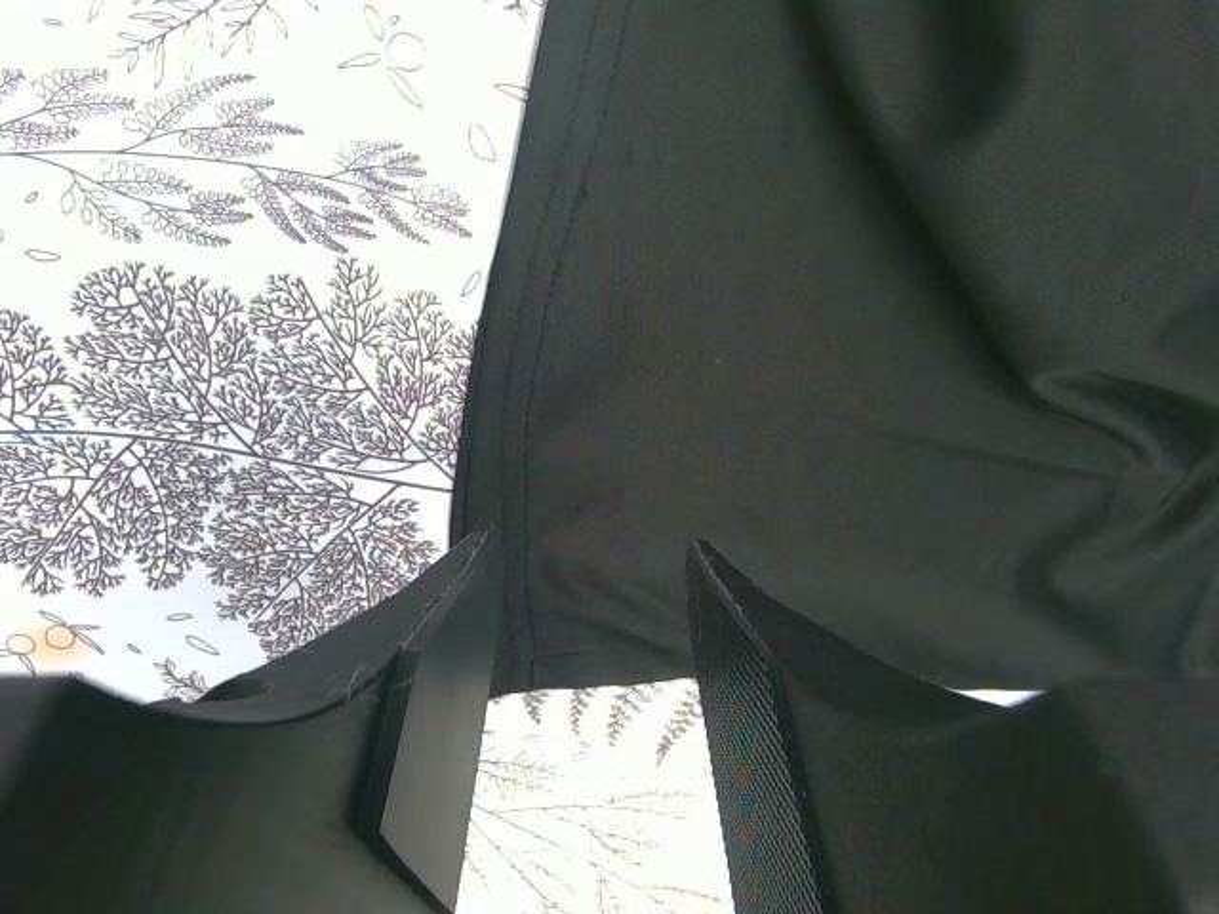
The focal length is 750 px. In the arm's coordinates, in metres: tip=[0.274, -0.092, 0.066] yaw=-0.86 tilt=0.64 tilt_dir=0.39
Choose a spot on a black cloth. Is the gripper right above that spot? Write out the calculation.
Black cloth: pixel (852, 305)
Going straight down, the gripper lands at: (545, 480)
Gap right in the image ~ 0.083 m
Gap up in the image ~ 0.045 m
Image right, in the arm's axes = (cos(yaw), sin(yaw)) = (cos(-0.86), sin(-0.86)) = (0.652, -0.758)
Image up, in the arm's axes = (-sin(yaw), cos(yaw)) = (0.758, 0.652)
Move = gap right * image right + gap up * image up = 0.083 * (0.652, -0.758) + 0.045 * (0.758, 0.652) = (0.088, -0.034) m
Target = tip + move = (0.274, -0.092) + (0.088, -0.034) = (0.362, -0.126) m
Distance to move = sqrt(0.088**2 + (-0.034)**2) = 0.094 m
Lined up (within 0.02 m)? 0.094 >= 0.02, so no
